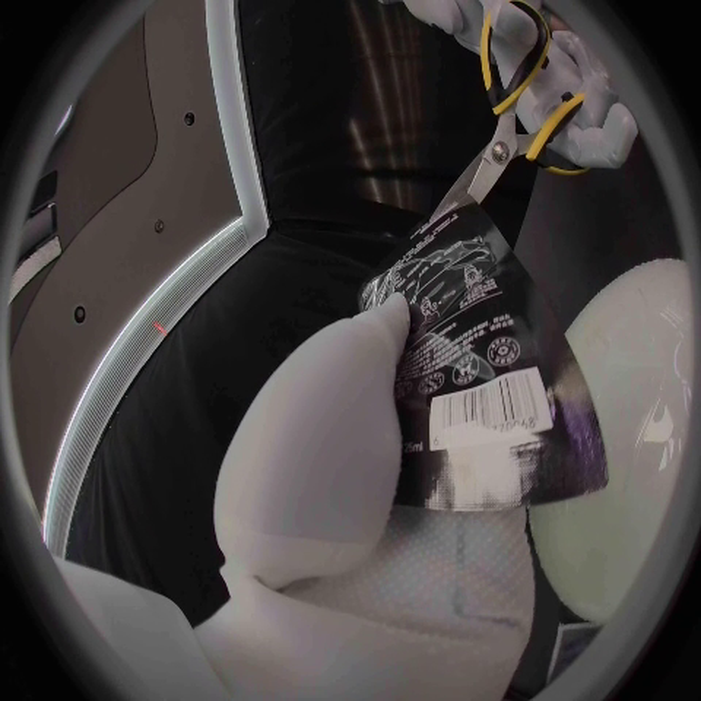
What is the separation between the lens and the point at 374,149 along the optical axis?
0.870 m

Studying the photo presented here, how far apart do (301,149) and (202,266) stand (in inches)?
34.21

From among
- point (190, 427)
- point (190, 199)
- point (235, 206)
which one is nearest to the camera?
point (190, 427)

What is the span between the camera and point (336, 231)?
1254 millimetres

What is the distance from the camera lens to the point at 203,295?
3.506ft

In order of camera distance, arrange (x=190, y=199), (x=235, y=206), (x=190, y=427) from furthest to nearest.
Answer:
(x=235, y=206)
(x=190, y=199)
(x=190, y=427)

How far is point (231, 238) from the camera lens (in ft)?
3.808

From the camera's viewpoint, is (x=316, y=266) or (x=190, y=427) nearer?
(x=190, y=427)

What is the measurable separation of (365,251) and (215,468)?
1.131 metres

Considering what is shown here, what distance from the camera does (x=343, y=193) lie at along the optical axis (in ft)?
3.568

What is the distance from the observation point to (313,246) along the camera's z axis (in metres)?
1.254

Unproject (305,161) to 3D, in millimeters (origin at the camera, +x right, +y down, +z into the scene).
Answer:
(-290, -962, 1015)

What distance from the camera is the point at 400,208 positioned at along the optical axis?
1.027m

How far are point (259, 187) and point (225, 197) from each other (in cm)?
25.9

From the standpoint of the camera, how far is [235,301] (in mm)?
1010

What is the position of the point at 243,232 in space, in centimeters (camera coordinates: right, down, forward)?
(-79.8, -69.7, 122.8)

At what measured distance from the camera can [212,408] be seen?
2.188 ft

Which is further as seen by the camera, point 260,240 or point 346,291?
point 260,240

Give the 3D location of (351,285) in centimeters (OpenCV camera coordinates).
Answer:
(-0.4, -27.2, 99.5)

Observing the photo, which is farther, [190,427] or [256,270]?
[256,270]

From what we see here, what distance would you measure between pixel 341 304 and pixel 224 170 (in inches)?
42.73

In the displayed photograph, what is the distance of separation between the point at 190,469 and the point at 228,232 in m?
1.208

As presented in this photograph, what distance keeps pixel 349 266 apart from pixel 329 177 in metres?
0.496
